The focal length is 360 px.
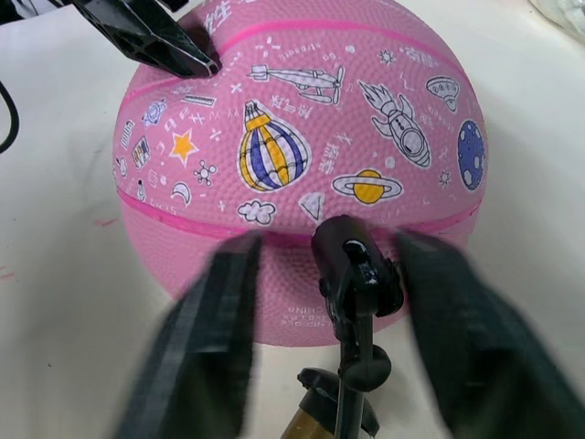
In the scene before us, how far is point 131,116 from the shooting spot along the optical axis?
0.424 feet

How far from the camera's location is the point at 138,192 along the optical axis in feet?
0.405

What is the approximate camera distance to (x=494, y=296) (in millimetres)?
68

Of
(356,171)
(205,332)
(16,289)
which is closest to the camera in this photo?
(205,332)

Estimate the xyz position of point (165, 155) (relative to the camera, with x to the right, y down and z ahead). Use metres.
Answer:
(-0.040, -0.020, 0.113)

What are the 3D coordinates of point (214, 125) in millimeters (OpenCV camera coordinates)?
(-23, -27, 106)

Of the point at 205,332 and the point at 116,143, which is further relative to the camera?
the point at 116,143

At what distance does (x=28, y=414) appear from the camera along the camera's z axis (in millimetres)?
230

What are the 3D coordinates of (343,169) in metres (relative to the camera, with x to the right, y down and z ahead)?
(0.014, -0.014, 0.101)

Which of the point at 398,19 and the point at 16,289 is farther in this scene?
the point at 16,289

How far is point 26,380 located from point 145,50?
24.7 cm

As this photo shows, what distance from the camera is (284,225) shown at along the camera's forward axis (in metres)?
0.102

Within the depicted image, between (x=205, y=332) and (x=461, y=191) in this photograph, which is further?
(x=461, y=191)

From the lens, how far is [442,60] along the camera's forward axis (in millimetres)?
125

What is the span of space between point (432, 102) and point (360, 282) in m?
0.069

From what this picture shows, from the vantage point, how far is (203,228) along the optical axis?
11.0 cm

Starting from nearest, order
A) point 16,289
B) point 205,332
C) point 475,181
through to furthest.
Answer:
point 205,332 < point 475,181 < point 16,289

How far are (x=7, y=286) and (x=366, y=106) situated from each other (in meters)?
0.333

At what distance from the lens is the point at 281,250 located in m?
0.105

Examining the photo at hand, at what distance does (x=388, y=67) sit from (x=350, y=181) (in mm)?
40

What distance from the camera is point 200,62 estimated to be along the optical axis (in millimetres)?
112

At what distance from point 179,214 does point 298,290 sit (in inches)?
1.75

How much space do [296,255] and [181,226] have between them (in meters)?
0.039
